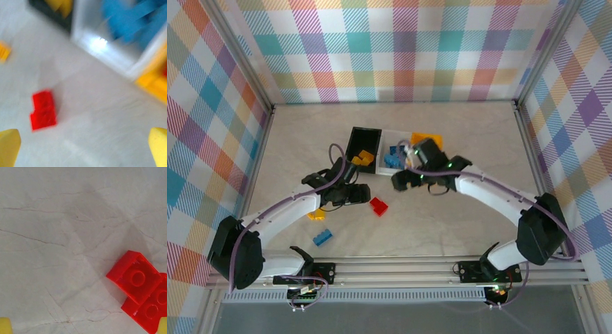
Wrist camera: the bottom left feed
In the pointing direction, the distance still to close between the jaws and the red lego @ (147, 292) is 0.065 m.
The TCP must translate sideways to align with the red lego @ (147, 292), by 0.052 m right.
